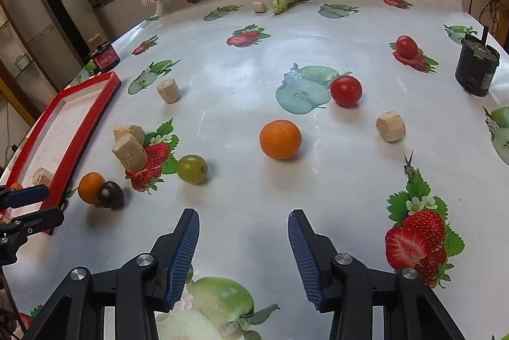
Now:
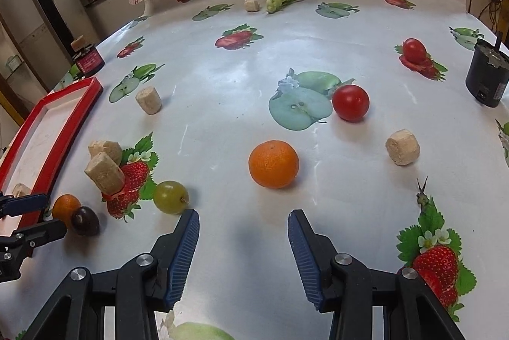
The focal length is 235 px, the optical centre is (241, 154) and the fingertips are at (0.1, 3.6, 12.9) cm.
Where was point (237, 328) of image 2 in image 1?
[249, 279]
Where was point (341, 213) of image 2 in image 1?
[338, 180]
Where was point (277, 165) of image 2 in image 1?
[283, 138]
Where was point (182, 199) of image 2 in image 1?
[203, 170]
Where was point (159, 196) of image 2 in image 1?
[182, 168]
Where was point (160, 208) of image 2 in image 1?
[183, 178]
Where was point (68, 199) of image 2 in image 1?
[94, 175]
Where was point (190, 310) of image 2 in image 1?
[208, 266]
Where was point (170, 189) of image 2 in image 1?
[192, 160]
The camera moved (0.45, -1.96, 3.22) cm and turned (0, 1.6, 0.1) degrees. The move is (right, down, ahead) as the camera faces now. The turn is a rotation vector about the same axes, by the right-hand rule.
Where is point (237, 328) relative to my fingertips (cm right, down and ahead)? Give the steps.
Match in image 1: (249, 279)
Lens distortion: too large to triangulate
Depth by eye ≈ 11.7 cm
Right of the camera ≈ -0.3 cm
Down from the camera ≈ 10.8 cm
Offset = (right, down, depth) - fingertips = (-0.3, 10.8, 11.7) - (0.1, 3.6, 12.9) = (-0.4, 7.2, -1.2) cm
Would closing now pinch that exact spot? no
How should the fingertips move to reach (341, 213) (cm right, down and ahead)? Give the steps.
Match in image 1: (338, 180)
Lens distortion: too large to triangulate
Depth by eye ≈ 14.7 cm
Right of the camera ≈ 6.8 cm
Down from the camera ≈ 4.0 cm
Offset = (right, down, depth) - fingertips = (6.8, 4.0, 14.7) - (0.1, 3.6, 12.9) = (6.7, 0.4, 1.8) cm
Would closing now pinch that exact spot? no
